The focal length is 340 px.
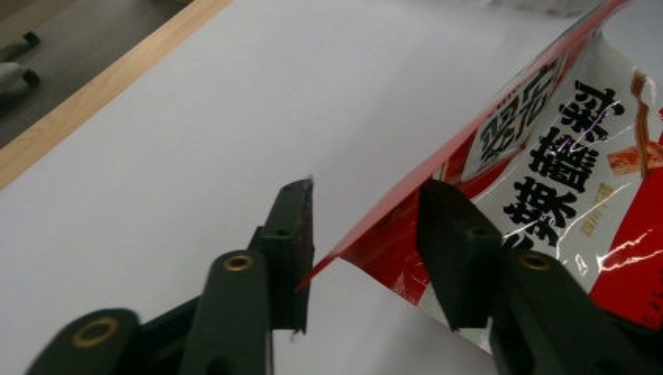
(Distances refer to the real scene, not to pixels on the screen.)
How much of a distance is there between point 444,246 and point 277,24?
330 millimetres

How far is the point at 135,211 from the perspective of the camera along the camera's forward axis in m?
0.246

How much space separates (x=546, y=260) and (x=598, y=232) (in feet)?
0.483

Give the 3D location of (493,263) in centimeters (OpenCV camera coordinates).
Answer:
(3.5, 1.6, 7.3)

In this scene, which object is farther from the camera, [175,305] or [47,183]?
[47,183]

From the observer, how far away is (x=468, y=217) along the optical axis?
80 mm

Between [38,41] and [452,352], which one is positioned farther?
[38,41]

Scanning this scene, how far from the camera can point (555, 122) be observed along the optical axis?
0.210 metres

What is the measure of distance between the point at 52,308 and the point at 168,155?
4.99 inches

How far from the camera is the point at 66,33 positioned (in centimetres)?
160.1

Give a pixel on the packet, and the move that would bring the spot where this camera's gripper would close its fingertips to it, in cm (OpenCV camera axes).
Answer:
(571, 171), offset (13.0, -1.7, 8.3)

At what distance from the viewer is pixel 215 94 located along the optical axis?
0.992 ft

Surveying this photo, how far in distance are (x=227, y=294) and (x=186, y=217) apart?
194 millimetres

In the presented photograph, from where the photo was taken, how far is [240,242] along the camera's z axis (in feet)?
0.723

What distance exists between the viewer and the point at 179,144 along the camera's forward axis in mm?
276

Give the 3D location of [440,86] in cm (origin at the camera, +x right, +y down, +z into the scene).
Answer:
(8.6, -8.0, 26.9)

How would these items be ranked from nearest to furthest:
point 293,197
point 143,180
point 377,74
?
point 293,197, point 143,180, point 377,74

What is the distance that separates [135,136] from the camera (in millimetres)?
289
